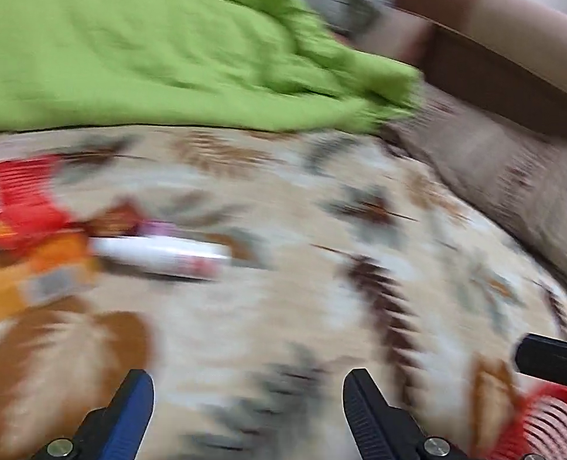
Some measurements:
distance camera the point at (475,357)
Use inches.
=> 12 inches, roughly.
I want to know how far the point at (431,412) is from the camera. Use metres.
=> Its depth is about 0.24 metres.
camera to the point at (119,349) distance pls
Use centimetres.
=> That's 21 centimetres.
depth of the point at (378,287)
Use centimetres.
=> 34 centimetres from the camera.
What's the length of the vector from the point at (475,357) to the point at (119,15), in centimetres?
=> It's about 71 centimetres.
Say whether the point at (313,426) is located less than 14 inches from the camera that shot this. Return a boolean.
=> True
